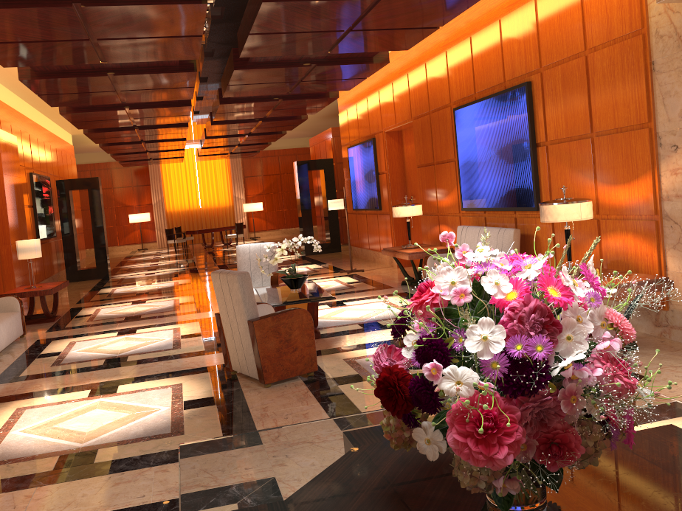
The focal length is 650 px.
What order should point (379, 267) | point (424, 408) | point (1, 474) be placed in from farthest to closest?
point (379, 267) → point (1, 474) → point (424, 408)

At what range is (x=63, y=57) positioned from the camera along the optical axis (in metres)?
6.98

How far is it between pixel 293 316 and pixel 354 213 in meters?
9.86

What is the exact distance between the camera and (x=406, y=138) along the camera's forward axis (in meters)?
12.3

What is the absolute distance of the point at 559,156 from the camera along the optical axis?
6.95 metres

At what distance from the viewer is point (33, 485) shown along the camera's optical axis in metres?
3.82

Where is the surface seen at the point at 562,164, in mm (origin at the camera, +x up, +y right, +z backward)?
(958, 2334, -6901)

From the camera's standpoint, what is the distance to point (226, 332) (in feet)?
18.8

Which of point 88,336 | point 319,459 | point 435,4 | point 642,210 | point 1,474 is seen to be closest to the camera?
point 319,459

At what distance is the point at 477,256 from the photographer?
150cm

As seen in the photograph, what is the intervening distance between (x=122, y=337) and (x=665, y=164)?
628 centimetres

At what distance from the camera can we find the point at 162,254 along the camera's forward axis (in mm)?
23216

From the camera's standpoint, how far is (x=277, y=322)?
537 centimetres

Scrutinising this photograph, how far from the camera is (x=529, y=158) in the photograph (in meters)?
7.42

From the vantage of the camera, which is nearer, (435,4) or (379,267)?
(435,4)

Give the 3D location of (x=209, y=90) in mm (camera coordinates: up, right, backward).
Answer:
(3768, -3003, -14691)

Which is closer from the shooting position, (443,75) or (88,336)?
(88,336)

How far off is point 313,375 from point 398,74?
7.19 m

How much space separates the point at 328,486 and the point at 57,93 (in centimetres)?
862

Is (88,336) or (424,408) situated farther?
(88,336)

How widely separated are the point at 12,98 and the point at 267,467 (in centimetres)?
1324

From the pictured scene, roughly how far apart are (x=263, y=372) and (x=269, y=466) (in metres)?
3.42

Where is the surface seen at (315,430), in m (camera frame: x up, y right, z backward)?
(-0.58, -0.08, -2.19)
